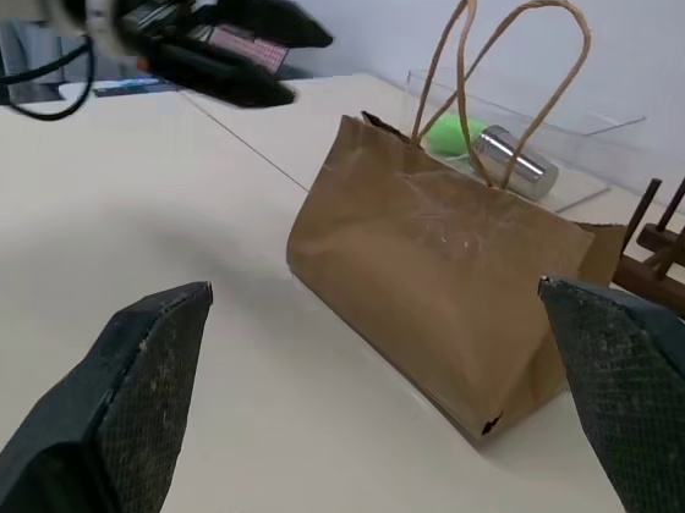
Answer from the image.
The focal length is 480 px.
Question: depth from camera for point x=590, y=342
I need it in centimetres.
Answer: approximately 8.5 cm

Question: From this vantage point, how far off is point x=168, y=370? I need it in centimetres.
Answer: approximately 7.7 cm

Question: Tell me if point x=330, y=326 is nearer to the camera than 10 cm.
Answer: no

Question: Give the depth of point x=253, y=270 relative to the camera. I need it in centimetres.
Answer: approximately 38.0 cm

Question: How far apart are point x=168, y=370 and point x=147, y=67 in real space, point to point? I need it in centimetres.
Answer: approximately 23.5 cm

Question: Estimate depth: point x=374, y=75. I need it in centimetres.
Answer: approximately 92.0 cm

